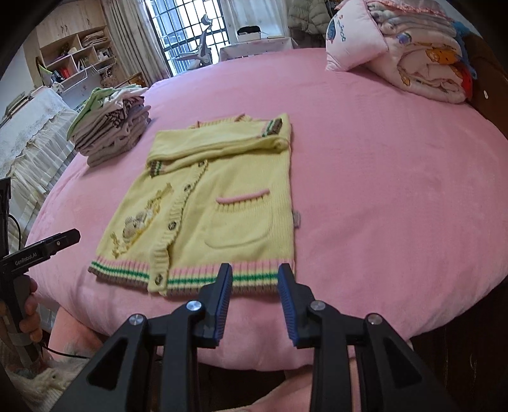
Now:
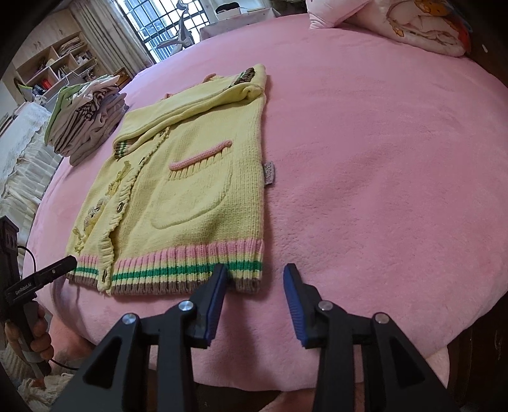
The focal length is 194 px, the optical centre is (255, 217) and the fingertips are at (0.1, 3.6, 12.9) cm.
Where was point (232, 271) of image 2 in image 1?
[274, 280]
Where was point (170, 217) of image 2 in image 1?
[225, 241]
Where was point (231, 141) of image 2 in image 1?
[269, 190]
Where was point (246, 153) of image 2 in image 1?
[282, 203]
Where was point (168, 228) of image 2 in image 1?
[224, 248]
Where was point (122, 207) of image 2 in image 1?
[175, 225]
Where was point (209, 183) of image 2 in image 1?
[256, 220]
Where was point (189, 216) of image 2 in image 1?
[242, 242]
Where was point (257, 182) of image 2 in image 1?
[290, 225]
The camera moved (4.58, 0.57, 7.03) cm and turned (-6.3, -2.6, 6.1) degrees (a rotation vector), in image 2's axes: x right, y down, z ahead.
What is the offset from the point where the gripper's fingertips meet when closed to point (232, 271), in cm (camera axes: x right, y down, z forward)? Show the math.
In image 1: (274, 280)
Lens distortion: small
With the camera's turn undone = (274, 280) rotated by (6.3, 2.6, -6.1) degrees = (288, 255)
Shift in x = 288 - 232 = 56 px
Pixels from centre = 288 - 255 = 33 px
Depth = (focal length × move right - pixels from centre × move ahead) / shift = (194 × 4.58 - 33 × 7.03) / 56 = (888.52 - 231.99) / 56 = 656.53 / 56 = 11.7 cm
Right of the camera = (x - centre x) × depth / focal length = (232 - 255) × 11.7 / 194 = -1.4 cm
Down from the camera = (y - centre y) × depth / focal length = (271 - 217) × 11.7 / 194 = 3.3 cm
From the fingertips = (right, down, depth) - fingertips = (-1.4, 3.3, 11.7) - (0.1, 3.6, 12.9) = (-1.5, -0.3, -1.2) cm
Would the fingertips close on that exact spot? yes
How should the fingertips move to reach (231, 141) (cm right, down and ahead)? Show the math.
In image 1: (269, 190)
Lens distortion: small
With the camera's turn undone = (269, 190) rotated by (6.3, 2.6, -6.1) degrees = (274, 166)
Shift in x = 274 - 231 = 43 px
Pixels from centre = 274 - 255 = 19 px
Depth = (focal length × move right - pixels from centre × move ahead) / shift = (194 × 4.58 - 19 × 7.03) / 43 = (888.52 - 133.57) / 43 = 754.95 / 43 = 17.6 cm
Right of the camera ≈ -2.3 cm
Down from the camera ≈ -7.3 cm
From the fingertips = (right, down, depth) - fingertips = (-2.3, -7.3, 17.6) - (0.1, 3.6, 12.9) = (-2.4, -10.9, 4.7) cm
Would the fingertips close on that exact spot? no
